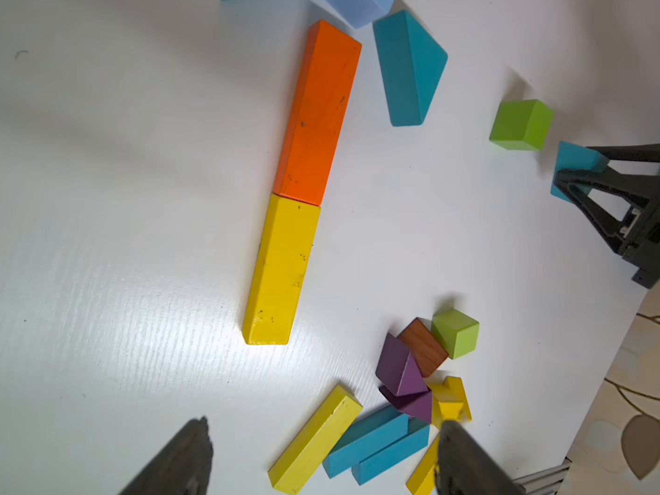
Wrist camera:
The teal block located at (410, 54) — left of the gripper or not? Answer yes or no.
No.
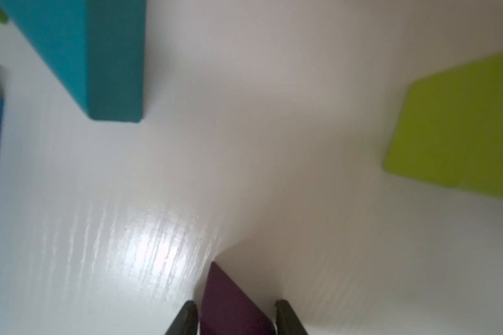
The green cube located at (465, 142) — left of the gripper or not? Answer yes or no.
No.
